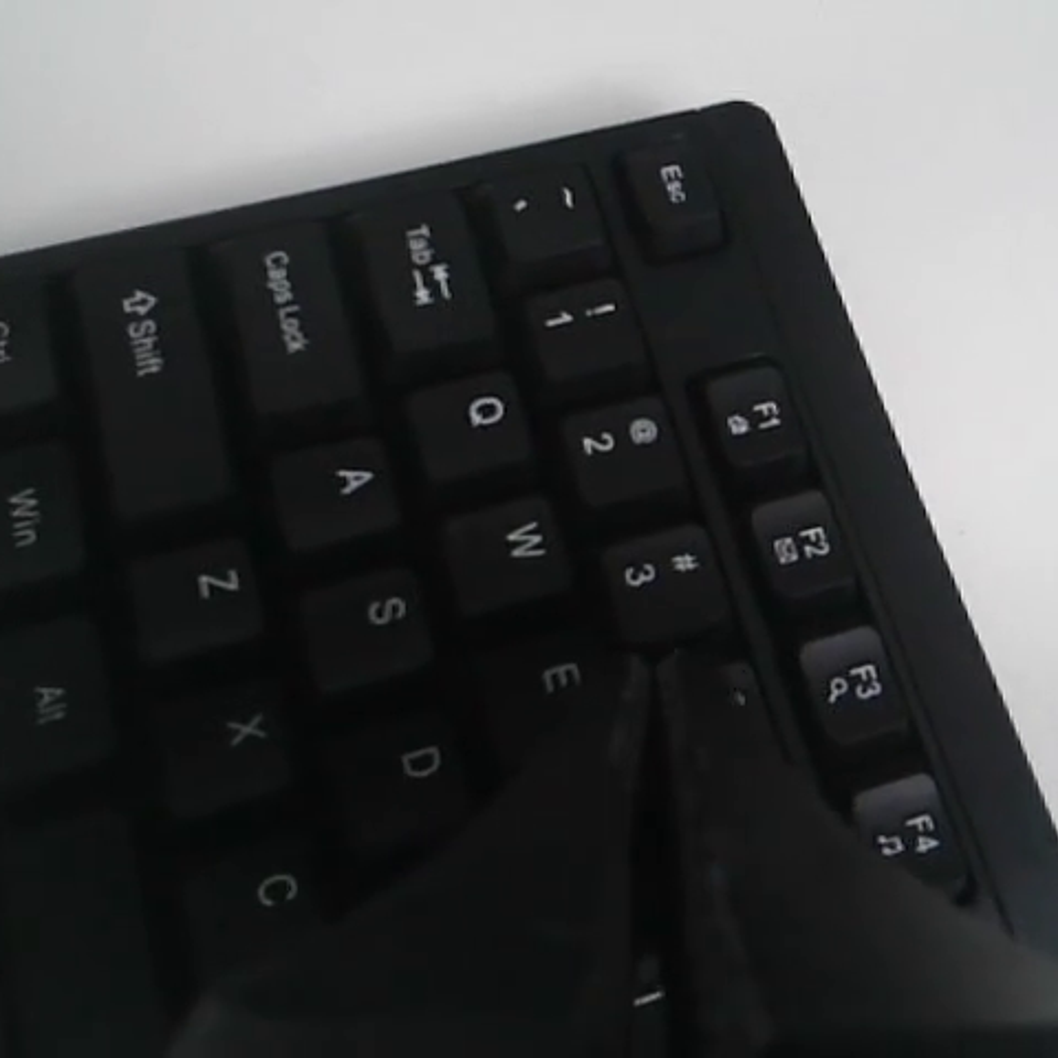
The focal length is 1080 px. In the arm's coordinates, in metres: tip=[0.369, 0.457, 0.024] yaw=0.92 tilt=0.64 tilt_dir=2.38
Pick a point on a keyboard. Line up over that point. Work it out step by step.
Keyboard: at (327, 483)
Spot straight below the gripper: (638, 790)
Offset right in the image ~ -0.040 m
Offset up in the image ~ 0.038 m
Image right, in the arm's axes = (cos(yaw), sin(yaw)) = (cos(0.92), sin(0.92)) = (0.606, 0.796)
Image up, in the arm's axes = (-sin(yaw), cos(yaw)) = (-0.796, 0.606)
Move = offset right * image right + offset up * image up = -0.040 * (0.606, 0.796) + 0.038 * (-0.796, 0.606) = (-0.054, -0.009) m
Target = tip + move = (0.369, 0.457) + (-0.054, -0.009) = (0.315, 0.448) m
Distance to move = sqrt((-0.054)**2 + (-0.009)**2) = 0.055 m
Lined up before moving (within 0.02 m)? 0.055 >= 0.02, so no
